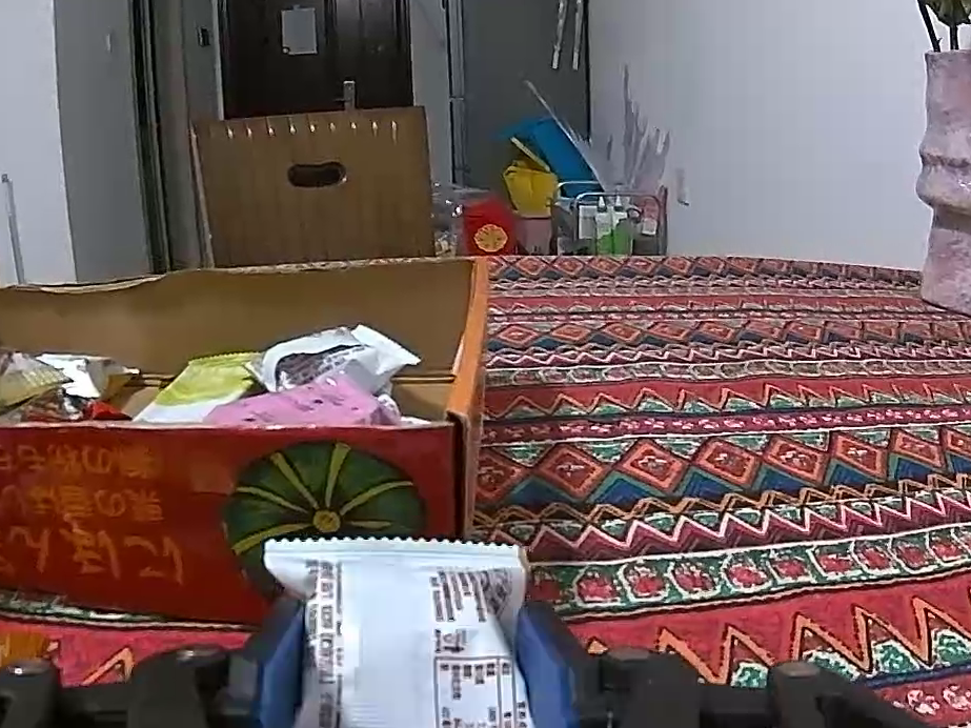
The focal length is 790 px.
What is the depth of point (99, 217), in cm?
289.9
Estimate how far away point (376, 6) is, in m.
4.292
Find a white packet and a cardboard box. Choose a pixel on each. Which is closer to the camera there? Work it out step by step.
White packet: pixel (413, 711), depth ≈ 11.6 cm
Cardboard box: pixel (326, 184), depth ≈ 123.6 cm
Depths: 11.6 < 123.6
Closer: white packet
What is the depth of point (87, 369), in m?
0.395
